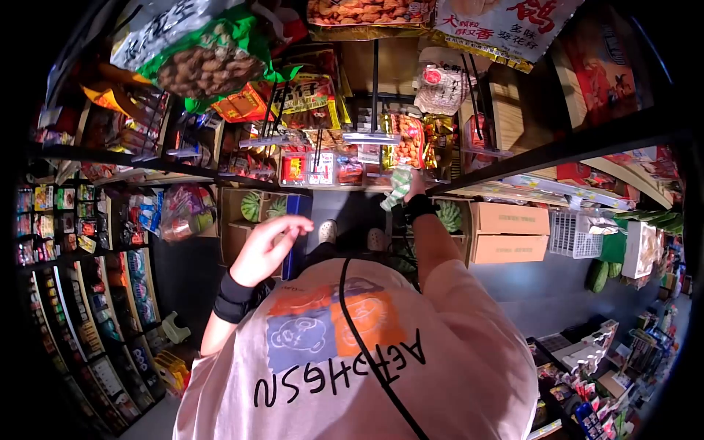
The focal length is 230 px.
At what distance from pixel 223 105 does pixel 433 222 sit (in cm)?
61.0

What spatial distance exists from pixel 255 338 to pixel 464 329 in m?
0.237

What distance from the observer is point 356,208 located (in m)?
1.421

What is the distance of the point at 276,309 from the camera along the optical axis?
10.73 inches

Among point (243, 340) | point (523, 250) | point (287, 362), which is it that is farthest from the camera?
point (523, 250)

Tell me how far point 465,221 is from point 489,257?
25.2 centimetres

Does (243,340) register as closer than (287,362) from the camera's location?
No

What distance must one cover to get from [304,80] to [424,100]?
0.332 metres

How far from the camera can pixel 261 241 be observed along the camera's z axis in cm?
29.0

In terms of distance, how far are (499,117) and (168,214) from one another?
4.701 ft

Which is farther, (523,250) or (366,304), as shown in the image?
(523,250)

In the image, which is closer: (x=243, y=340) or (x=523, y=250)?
(x=243, y=340)

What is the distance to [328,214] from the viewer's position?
1414mm

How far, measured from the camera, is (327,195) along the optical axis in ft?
4.582

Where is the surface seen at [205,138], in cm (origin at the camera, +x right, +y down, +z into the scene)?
(-55.2, -31.2, 63.3)

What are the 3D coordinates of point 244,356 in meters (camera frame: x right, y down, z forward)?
(-0.129, 0.149, 0.201)

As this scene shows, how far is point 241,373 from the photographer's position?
0.182 metres

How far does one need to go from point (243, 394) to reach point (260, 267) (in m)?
0.176

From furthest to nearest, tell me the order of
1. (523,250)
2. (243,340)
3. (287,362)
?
(523,250), (243,340), (287,362)

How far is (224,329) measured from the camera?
0.948ft

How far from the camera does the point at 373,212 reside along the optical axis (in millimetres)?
1397

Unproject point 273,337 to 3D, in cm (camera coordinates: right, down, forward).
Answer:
(-9.9, 13.0, 22.7)

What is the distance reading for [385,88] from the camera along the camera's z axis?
652 millimetres
